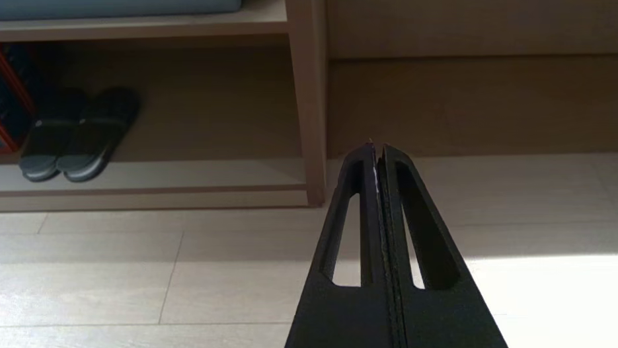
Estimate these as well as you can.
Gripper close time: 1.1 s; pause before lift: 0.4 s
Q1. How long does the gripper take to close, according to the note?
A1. 1.1 s

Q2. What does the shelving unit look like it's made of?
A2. Wood or wood-look board

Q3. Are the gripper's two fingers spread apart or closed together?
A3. Closed together

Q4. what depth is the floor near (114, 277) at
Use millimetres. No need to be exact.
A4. 848 mm

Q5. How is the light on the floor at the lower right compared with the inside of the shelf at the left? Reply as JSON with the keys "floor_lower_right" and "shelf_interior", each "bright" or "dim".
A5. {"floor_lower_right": "bright", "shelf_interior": "dim"}

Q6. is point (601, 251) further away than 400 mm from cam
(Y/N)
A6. Y

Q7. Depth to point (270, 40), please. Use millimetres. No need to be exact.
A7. 1149 mm

